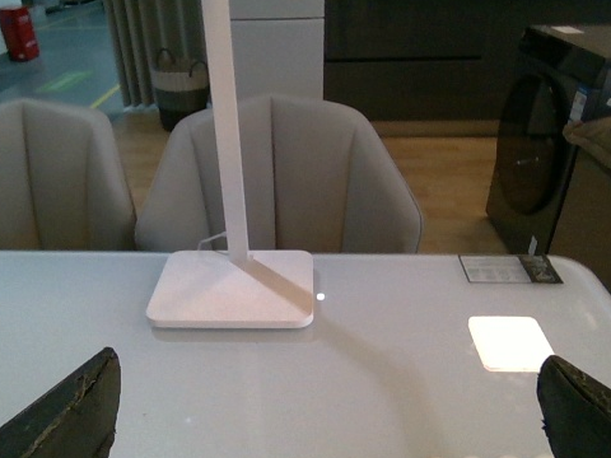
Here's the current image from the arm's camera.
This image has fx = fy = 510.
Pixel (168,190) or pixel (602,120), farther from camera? pixel (602,120)
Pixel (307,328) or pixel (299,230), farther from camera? pixel (299,230)
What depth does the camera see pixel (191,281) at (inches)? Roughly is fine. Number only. 28
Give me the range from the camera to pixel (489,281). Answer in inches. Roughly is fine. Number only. 30
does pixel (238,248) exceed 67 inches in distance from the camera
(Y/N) N.
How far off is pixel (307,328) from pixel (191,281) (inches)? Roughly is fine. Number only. 7
